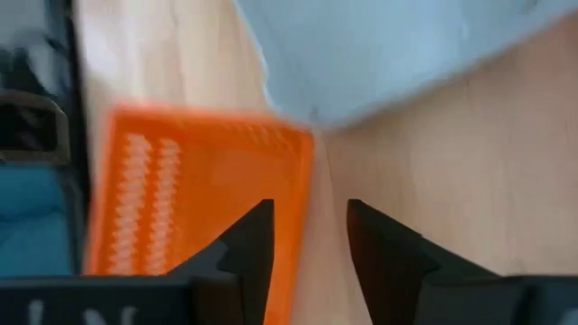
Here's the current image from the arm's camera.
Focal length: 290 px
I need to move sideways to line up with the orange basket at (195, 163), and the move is 7.4 cm left.
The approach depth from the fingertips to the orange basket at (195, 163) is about 8.7 cm.
